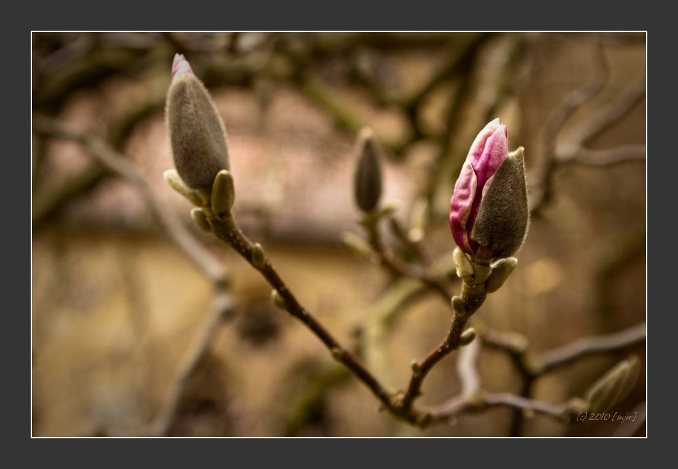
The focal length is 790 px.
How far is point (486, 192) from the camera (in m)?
0.215
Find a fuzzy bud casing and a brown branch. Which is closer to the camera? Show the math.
Fuzzy bud casing: pixel (490, 197), depth ≈ 21.4 cm
Brown branch: pixel (302, 315), depth ≈ 26.1 cm
Compare the depths: 21.4 < 26.1
Answer: fuzzy bud casing
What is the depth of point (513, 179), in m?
0.212
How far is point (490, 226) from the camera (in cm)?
21.7
